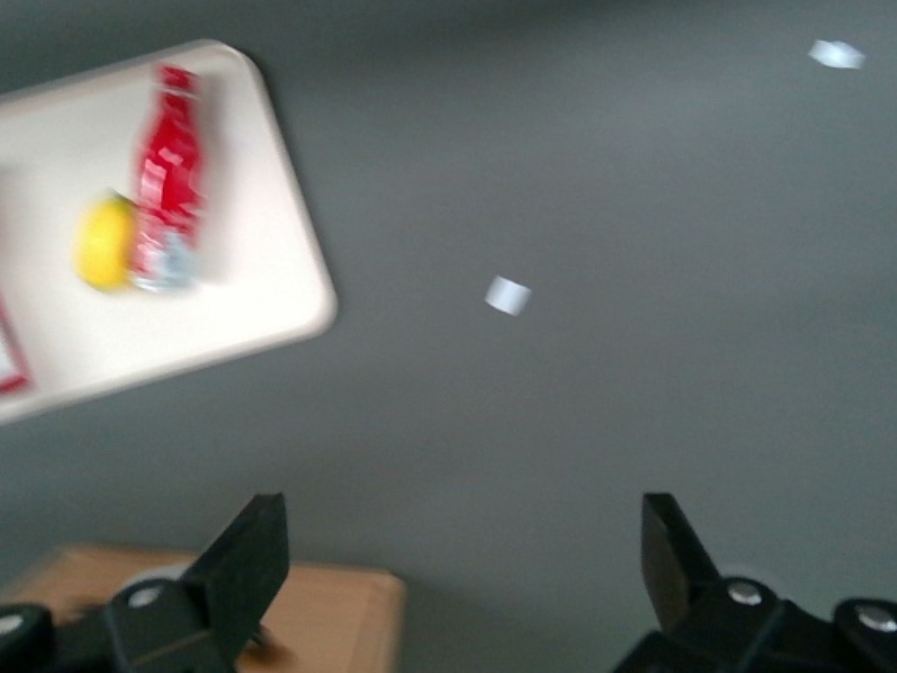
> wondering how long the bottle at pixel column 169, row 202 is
About 19.2cm.
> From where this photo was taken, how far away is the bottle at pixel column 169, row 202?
About 50.3cm.
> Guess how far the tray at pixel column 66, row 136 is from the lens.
About 52.4cm.
